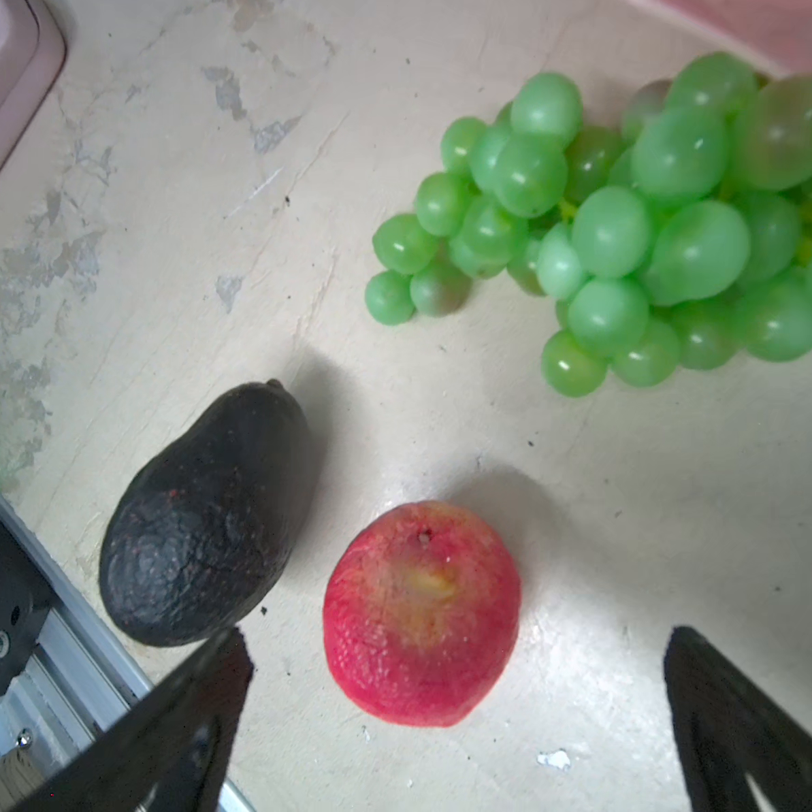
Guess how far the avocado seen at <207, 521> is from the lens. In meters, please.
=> 0.148 m
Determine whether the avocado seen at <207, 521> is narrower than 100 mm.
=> yep
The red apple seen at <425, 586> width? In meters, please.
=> 0.054 m
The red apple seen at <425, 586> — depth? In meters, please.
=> 0.126 m
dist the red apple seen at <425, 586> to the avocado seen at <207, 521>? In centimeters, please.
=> 7.6 cm
